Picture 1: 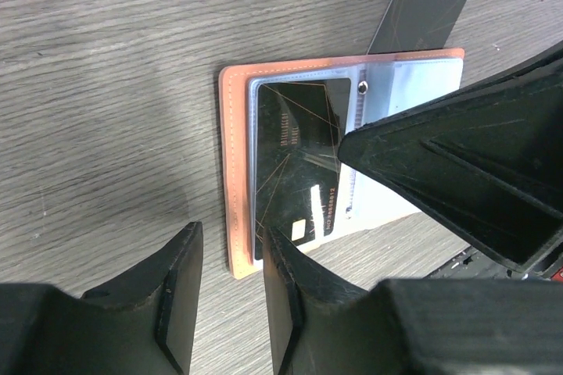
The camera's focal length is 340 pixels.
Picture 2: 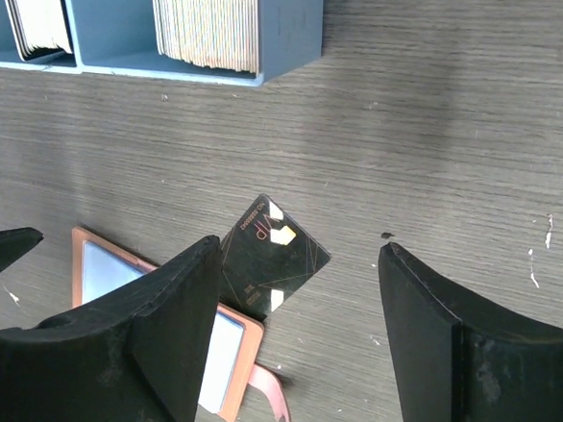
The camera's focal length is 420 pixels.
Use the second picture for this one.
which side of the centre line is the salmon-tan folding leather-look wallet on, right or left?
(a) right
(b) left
b
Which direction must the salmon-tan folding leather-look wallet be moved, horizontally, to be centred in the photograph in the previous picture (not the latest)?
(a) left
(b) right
a
